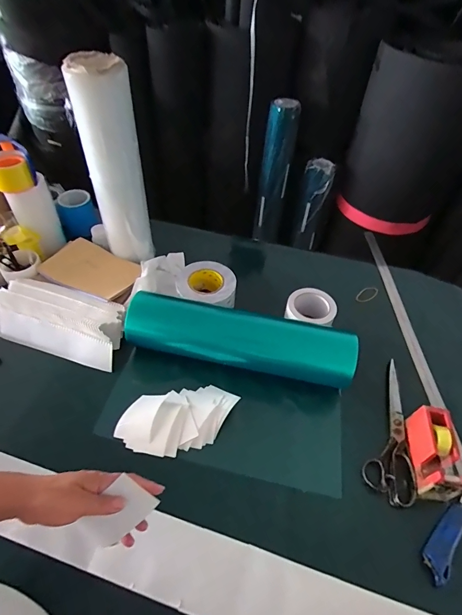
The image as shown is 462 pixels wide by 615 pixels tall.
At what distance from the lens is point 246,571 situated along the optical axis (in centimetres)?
51.0

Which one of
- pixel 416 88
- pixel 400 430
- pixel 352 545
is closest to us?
pixel 352 545

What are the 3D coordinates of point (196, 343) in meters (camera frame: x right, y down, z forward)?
(-0.069, 0.073, 0.710)

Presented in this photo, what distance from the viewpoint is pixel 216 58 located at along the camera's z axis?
3.823 ft

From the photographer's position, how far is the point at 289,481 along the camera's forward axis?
2.058ft

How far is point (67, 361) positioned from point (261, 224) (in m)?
1.11

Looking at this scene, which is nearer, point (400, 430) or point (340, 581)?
point (340, 581)

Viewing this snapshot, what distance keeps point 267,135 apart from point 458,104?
0.66 meters

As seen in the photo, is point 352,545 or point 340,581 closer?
point 340,581

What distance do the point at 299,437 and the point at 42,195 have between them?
0.82 meters

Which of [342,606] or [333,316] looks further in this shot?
[333,316]

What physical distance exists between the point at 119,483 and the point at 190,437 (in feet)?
0.65

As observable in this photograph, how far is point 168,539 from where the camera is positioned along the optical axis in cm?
53.7

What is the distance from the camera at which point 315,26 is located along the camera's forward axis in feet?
3.77

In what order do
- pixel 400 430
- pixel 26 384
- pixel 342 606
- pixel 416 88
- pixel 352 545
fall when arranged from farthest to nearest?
pixel 416 88 → pixel 26 384 → pixel 400 430 → pixel 352 545 → pixel 342 606

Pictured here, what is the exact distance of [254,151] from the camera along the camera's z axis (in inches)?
54.05

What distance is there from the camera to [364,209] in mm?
1506

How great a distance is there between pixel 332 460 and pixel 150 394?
36.6cm

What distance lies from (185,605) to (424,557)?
35.7 centimetres

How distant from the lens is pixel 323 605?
482 millimetres

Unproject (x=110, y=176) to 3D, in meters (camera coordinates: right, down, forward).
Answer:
(-0.260, -0.283, 0.758)

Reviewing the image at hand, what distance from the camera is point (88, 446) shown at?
635 mm

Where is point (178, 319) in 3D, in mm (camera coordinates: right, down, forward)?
(-104, 23, 701)
